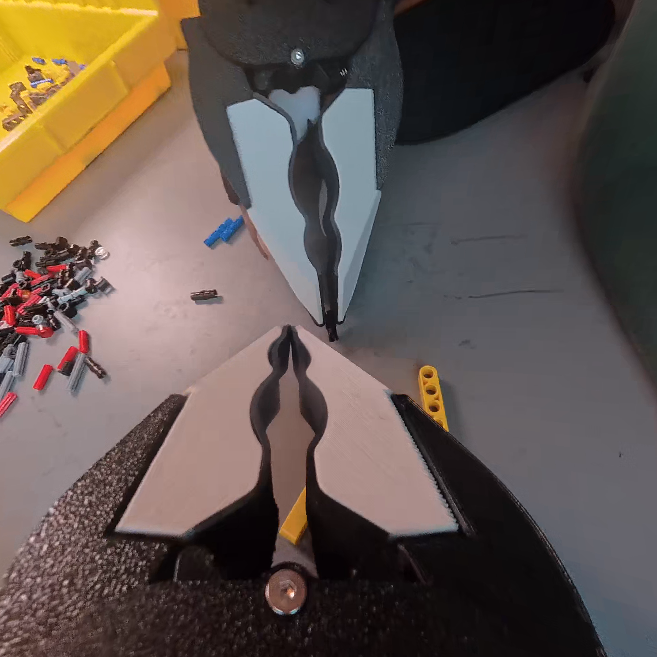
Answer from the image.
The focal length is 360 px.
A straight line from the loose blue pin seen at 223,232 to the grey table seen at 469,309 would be 15.7 cm long.
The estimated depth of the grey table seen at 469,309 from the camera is 19.1 cm.
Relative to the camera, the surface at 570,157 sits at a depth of 23.4 cm.
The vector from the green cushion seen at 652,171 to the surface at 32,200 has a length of 38.5 cm.
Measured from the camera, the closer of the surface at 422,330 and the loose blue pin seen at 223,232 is the surface at 422,330.
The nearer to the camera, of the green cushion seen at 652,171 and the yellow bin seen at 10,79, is the green cushion.
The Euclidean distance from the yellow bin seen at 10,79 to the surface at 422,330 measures 54.1 cm.
